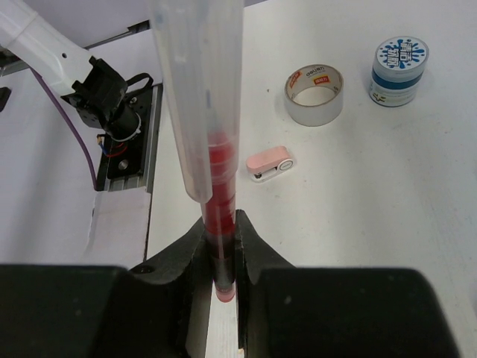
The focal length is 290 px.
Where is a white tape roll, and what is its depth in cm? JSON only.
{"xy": [310, 76], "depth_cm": 46.0}
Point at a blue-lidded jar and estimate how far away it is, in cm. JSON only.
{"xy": [401, 56], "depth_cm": 37.5}
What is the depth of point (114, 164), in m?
0.53
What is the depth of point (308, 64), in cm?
50.6
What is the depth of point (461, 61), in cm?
42.4
